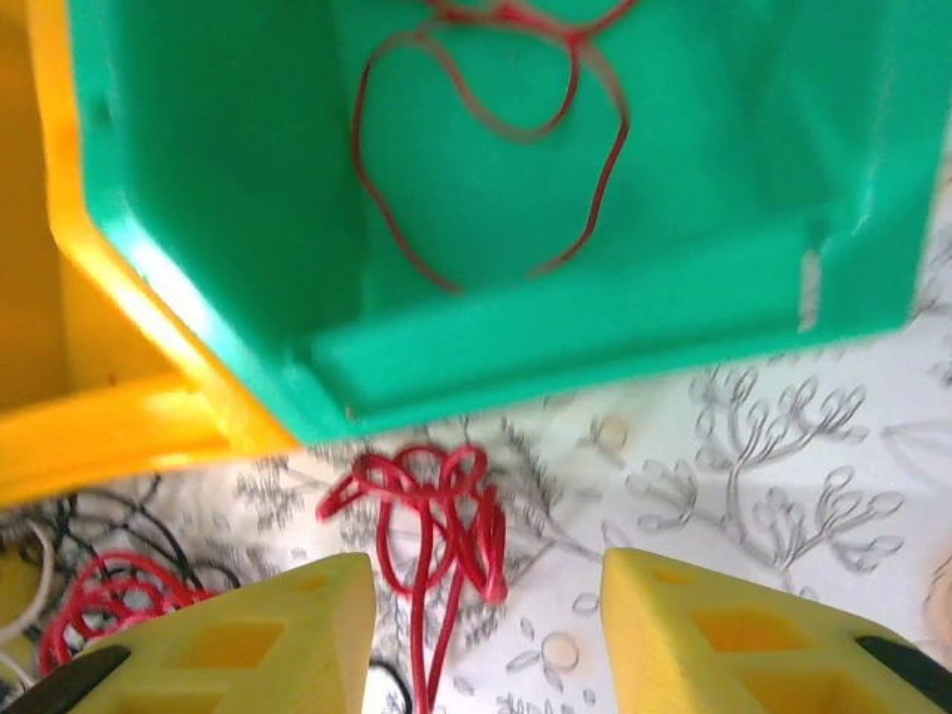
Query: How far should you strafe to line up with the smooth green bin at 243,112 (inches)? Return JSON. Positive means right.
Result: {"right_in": -1.9}
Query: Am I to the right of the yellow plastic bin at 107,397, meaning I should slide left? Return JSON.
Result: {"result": true}
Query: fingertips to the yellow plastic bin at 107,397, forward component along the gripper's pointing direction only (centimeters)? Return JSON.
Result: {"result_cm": 4.9}
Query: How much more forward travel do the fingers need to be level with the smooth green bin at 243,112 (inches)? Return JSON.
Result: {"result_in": 2.3}
